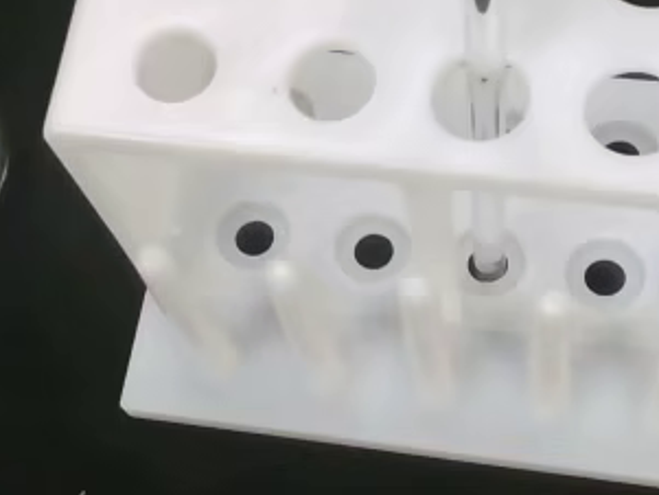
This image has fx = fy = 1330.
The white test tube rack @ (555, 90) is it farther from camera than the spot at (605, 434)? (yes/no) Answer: No
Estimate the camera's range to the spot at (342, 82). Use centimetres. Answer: About 26 centimetres.
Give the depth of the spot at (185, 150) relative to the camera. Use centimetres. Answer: 25 centimetres from the camera.
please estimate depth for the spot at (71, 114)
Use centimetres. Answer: 26 centimetres from the camera.
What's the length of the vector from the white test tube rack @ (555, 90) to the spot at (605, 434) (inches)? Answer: It's about 4 inches.
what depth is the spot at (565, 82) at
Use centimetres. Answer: Its depth is about 25 centimetres.
